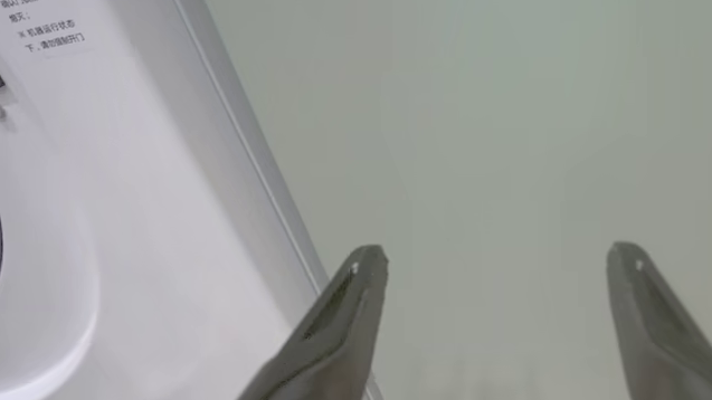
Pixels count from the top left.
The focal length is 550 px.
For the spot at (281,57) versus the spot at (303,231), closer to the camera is the spot at (281,57).
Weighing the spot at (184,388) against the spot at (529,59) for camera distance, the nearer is the spot at (529,59).
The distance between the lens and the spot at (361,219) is 35 centimeters.
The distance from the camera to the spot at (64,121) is 33 centimeters.
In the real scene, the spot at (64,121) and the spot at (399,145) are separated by 17 centimeters, point to point.
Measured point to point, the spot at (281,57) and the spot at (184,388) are 28 centimeters apart.
